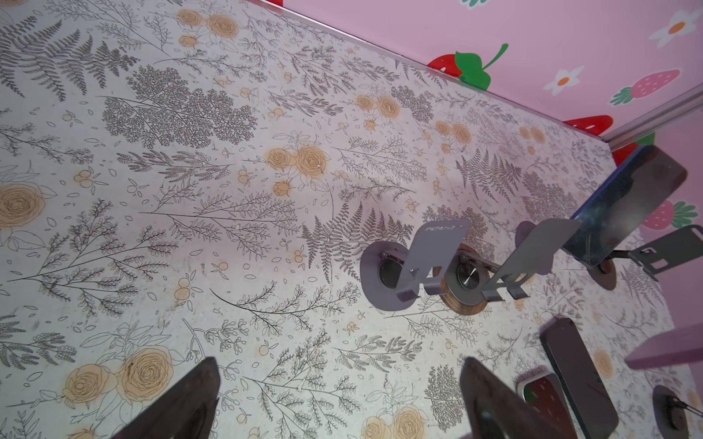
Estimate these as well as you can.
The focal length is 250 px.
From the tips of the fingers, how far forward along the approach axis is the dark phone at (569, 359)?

Still 17.5 cm.

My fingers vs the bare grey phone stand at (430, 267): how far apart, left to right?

It comes to 9.4 cm to the right.

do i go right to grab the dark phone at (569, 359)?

Yes.

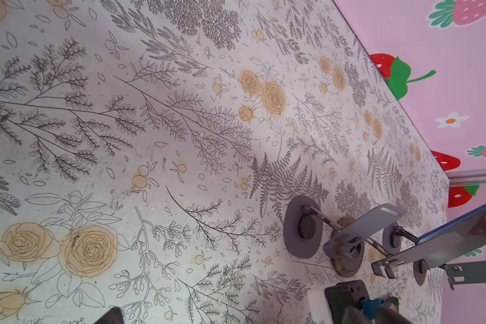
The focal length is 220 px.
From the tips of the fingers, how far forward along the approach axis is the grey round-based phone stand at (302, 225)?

Still 19.9 cm.

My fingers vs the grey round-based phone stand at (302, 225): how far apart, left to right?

It comes to 9.8 cm to the right.

